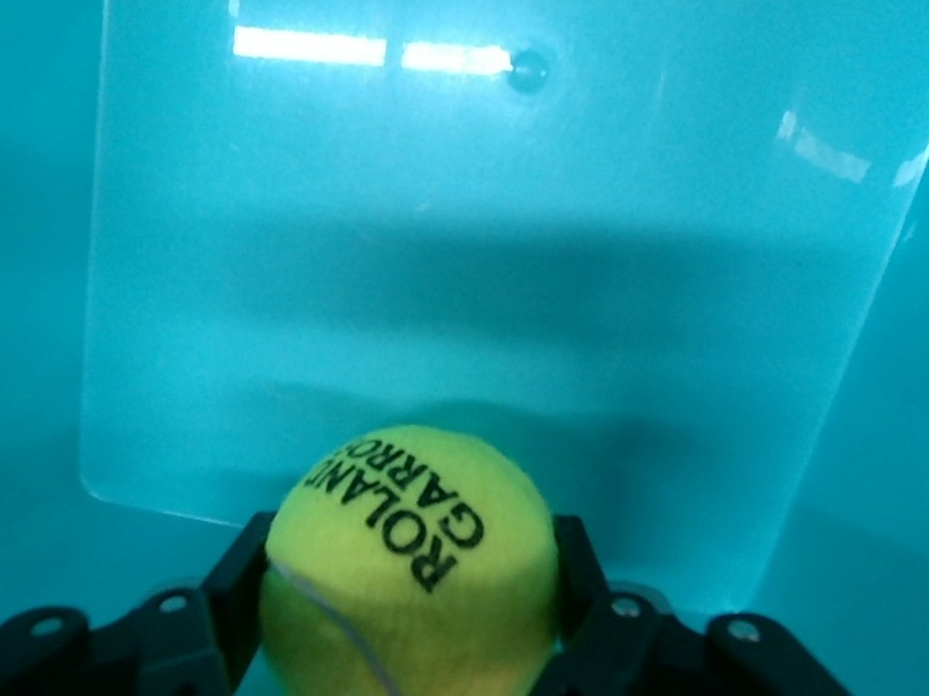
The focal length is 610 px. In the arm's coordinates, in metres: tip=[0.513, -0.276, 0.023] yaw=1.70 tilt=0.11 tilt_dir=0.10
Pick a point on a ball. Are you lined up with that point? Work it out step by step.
Ball: pixel (411, 581)
Where the gripper would land: (425, 502)
Error right in the picture ~ 0.002 m
Error up in the picture ~ 0.020 m (as if seen from straight overhead; perspective puts the point's pixel below the landing spot)
Picture right, in the arm's axes = (cos(yaw), sin(yaw)) = (cos(1.70), sin(1.70)) = (-0.129, 0.992)
Picture up, in the arm's axes = (-sin(yaw), cos(yaw)) = (-0.992, -0.129)
Move = error right * picture right + error up * picture up = 0.002 * (-0.129, 0.992) + 0.020 * (-0.992, -0.129) = (-0.020, -0.001) m
New position = tip + move = (0.513, -0.276) + (-0.020, -0.001) = (0.493, -0.277) m
Length of the move = sqrt((-0.020)**2 + (-0.001)**2) = 0.02002 m
Lined up (within 0.02 m)? 0.02002 >= 0.02, so no
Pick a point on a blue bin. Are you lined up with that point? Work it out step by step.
Blue bin: pixel (606, 211)
Where the gripper would land: (425, 502)
Error right in the picture ~ 0.051 m
Error up in the picture ~ 0.086 m
Picture right, in the arm's axes = (cos(yaw), sin(yaw)) = (cos(1.70), sin(1.70)) = (-0.129, 0.992)
Picture up, in the arm's axes = (-sin(yaw), cos(yaw)) = (-0.992, -0.129)
Move = error right * picture right + error up * picture up = 0.051 * (-0.129, 0.992) + 0.086 * (-0.992, -0.129) = (-0.092, 0.039) m
New position = tip + move = (0.513, -0.276) + (-0.092, 0.039) = (0.421, -0.237) m
Length of the move = sqrt((-0.092)**2 + 0.039**2) = 0.100 m
Lined up (within 0.02 m)? 0.100 >= 0.02, so no
